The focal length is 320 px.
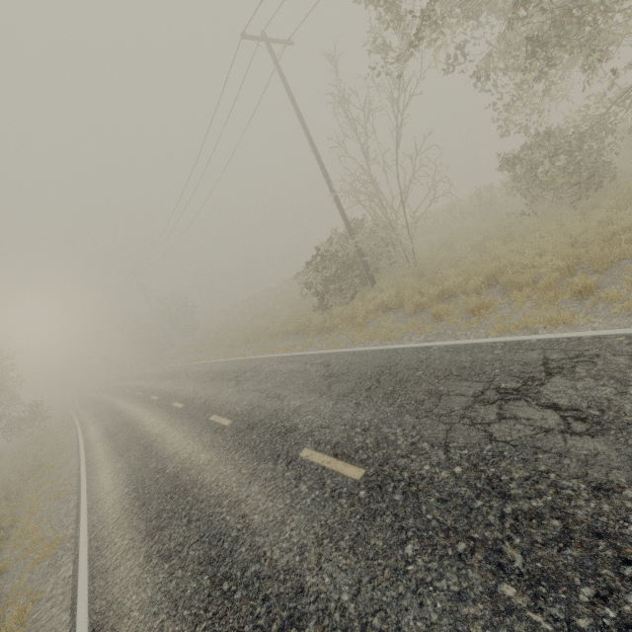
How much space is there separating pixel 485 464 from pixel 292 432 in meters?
3.68

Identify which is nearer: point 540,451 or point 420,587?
point 420,587

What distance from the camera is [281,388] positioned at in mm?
8812

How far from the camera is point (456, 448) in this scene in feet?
12.9

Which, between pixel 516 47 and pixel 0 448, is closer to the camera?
pixel 516 47

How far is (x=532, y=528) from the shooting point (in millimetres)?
2729

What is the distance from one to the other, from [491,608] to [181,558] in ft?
13.8

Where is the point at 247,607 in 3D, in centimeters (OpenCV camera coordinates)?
(-74, 314, 340)

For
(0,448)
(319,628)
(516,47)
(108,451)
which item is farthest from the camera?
(0,448)

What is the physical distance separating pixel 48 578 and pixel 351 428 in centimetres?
690

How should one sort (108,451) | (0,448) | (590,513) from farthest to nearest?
(0,448), (108,451), (590,513)

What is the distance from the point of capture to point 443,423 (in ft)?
14.6

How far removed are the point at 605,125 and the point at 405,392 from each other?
1042cm

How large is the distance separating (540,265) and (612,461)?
699 centimetres

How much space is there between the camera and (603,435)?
3.18m

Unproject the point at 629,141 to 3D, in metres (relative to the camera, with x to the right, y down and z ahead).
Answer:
(13.15, -7.31, 13.25)

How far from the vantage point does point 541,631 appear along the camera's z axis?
7.07 ft

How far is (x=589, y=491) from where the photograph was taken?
9.14 feet

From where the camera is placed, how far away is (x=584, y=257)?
732 centimetres

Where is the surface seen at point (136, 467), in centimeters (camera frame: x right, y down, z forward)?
(-502, 425, 886)

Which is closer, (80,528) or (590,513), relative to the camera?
(590,513)

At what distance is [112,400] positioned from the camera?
24344 millimetres
